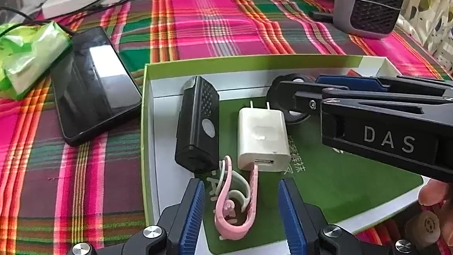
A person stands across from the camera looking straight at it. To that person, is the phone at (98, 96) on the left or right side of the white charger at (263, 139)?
Right.
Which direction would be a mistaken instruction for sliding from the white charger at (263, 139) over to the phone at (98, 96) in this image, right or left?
Right.
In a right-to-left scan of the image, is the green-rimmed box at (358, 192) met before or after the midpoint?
Before.
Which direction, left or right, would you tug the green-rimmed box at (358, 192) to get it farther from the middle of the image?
Right.
